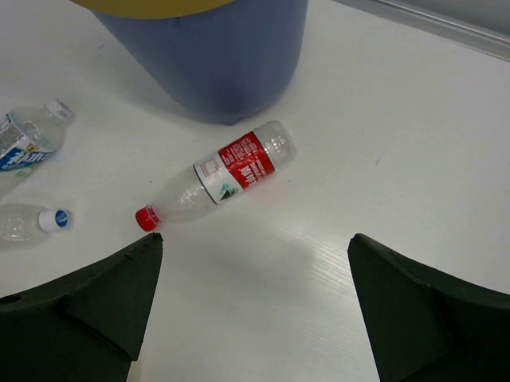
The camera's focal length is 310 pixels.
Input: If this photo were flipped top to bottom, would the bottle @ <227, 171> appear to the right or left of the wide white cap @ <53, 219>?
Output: right
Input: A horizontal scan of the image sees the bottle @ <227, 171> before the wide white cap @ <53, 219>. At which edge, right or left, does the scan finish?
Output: left
